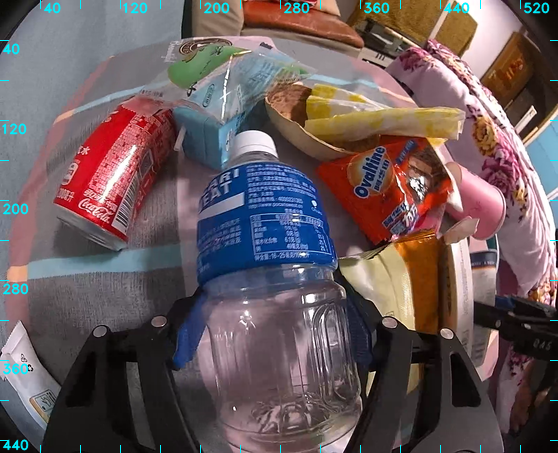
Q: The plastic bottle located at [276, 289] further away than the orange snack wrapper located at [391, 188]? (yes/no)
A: No.
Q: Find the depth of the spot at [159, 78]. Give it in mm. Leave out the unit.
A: 91
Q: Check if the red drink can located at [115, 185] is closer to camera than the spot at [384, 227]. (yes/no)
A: Yes.
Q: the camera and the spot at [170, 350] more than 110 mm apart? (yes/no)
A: No.
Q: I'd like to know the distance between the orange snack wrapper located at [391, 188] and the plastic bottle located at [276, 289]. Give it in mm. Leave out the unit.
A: 93
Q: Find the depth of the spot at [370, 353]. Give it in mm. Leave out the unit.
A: 65
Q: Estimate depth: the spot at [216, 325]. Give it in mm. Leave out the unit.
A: 80
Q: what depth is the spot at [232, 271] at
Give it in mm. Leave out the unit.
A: 80
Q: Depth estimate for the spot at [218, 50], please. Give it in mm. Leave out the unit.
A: 85
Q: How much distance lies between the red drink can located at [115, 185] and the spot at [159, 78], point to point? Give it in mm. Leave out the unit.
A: 68
